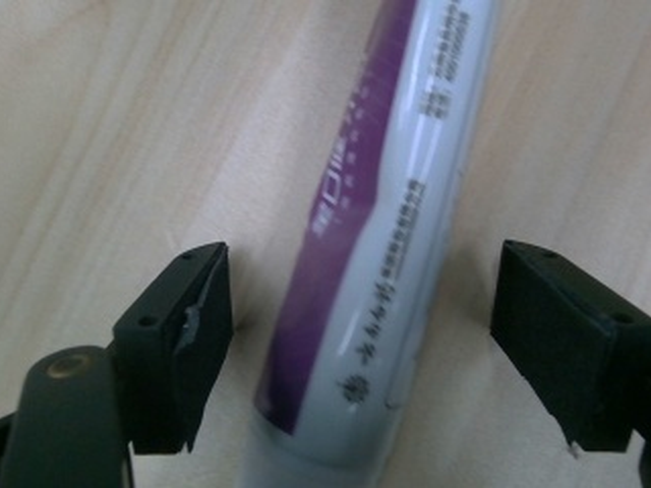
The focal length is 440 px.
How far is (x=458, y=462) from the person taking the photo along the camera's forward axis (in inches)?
4.33

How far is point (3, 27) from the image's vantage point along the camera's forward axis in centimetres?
11.5

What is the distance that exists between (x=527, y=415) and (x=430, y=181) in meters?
0.071

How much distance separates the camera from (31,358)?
111mm

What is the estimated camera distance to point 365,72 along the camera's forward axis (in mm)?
90

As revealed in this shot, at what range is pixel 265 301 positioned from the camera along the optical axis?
0.368ft

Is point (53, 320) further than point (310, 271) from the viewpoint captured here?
Yes

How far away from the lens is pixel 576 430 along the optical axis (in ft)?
0.229

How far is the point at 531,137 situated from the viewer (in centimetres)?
11.5

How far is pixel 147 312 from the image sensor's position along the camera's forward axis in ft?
0.221

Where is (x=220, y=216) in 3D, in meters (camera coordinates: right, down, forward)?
(-0.027, -0.007, 0.113)

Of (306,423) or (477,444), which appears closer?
(306,423)

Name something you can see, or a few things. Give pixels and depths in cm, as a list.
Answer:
- tube (379, 253): 7.9 cm

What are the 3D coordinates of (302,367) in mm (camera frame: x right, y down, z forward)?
(-4, 23, 81)

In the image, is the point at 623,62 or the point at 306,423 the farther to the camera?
the point at 623,62

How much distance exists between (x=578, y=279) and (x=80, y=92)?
124 mm

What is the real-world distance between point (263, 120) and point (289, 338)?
0.059m

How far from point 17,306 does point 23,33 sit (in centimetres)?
7.2
